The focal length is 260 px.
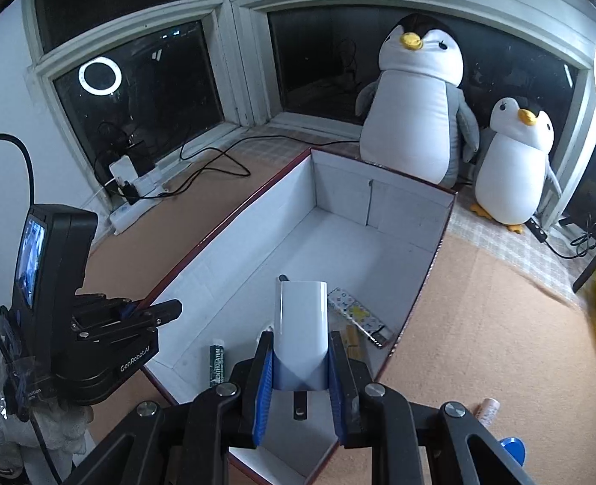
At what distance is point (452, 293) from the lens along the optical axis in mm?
281

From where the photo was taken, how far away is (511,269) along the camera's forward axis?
291 mm

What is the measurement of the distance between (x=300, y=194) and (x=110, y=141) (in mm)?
397

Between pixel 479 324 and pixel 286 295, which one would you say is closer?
pixel 286 295

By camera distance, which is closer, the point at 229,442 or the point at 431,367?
the point at 229,442

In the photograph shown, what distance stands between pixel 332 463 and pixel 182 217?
42.3 cm

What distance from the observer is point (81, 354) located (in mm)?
103

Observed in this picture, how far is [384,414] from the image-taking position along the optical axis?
0.196 ft

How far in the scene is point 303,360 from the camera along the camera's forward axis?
0.329ft

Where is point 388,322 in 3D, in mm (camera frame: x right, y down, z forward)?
(99, 85, 267)

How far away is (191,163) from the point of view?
56.2 centimetres

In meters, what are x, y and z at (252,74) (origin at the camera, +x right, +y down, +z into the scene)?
(-0.112, -0.423, 0.560)

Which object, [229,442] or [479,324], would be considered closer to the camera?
[229,442]

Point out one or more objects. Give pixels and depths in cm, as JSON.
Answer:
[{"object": "dark green tube", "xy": [217, 362], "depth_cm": 24.0}, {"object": "white charger block", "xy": [301, 330], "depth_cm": 10.6}, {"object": "patterned tube", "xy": [359, 315], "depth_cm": 26.5}, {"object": "small pink tube", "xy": [487, 411], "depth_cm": 16.6}]

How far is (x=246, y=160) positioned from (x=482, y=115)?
0.464 meters

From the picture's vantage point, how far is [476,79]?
0.319 metres

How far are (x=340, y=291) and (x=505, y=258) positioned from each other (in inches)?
10.44

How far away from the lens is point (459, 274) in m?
0.297
